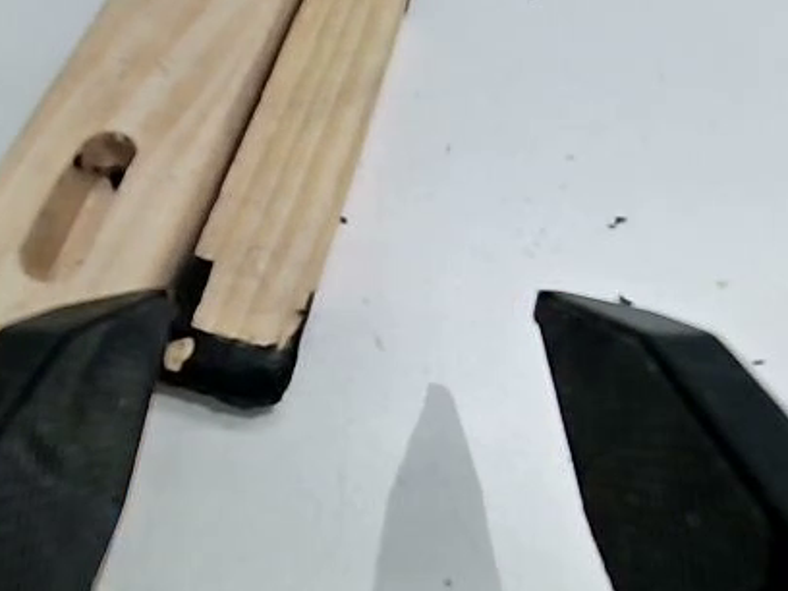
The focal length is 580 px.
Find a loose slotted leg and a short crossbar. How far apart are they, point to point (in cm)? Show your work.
Loose slotted leg: pixel (165, 66), depth ~ 12.3 cm
Short crossbar: pixel (298, 161), depth ~ 12.4 cm
Offset across the image ~ 3.4 cm
Depth offset = 12.4 - 12.3 = 0.1 cm
Total distance = sqrt(offset across the image**2 + depth offset**2) = sqrt(3.4**2 + 0.1**2) = 3.4 cm
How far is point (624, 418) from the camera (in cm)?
7.2
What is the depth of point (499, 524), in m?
0.11
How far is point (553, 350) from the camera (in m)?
0.09
